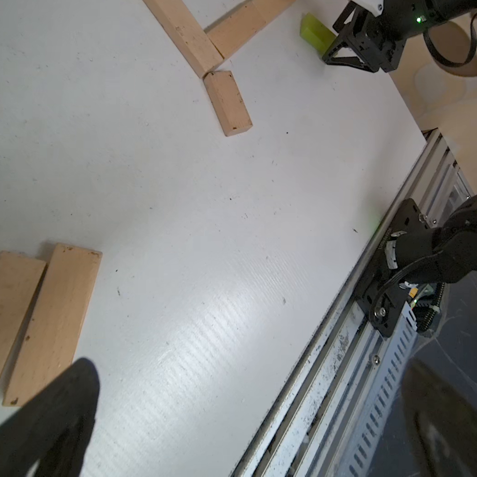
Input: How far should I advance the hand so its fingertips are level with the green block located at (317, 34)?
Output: 0.403 m
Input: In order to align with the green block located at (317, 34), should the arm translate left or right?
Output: Right
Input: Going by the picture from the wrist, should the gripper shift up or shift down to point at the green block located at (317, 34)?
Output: Up
